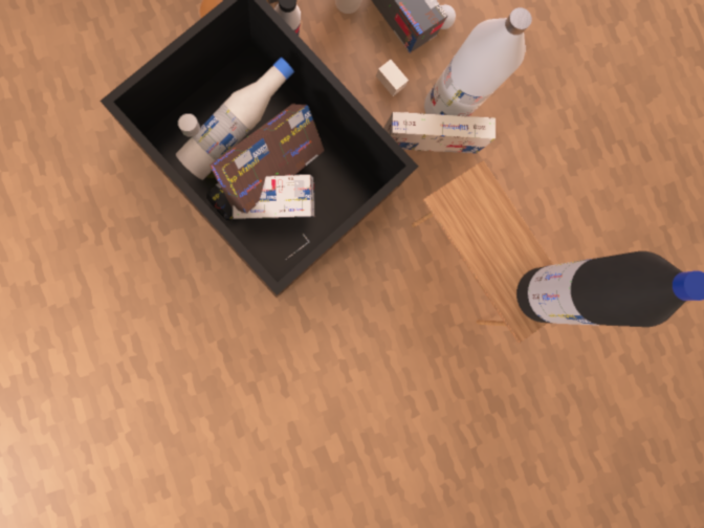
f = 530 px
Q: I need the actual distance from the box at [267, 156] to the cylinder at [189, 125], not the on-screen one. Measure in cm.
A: 13.8 centimeters
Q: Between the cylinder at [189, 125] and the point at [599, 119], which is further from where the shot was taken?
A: the point at [599, 119]
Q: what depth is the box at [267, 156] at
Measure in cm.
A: 82.1 centimeters
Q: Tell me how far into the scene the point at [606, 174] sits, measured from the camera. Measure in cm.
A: 107.6 centimeters
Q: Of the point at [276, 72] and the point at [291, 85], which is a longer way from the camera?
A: the point at [291, 85]
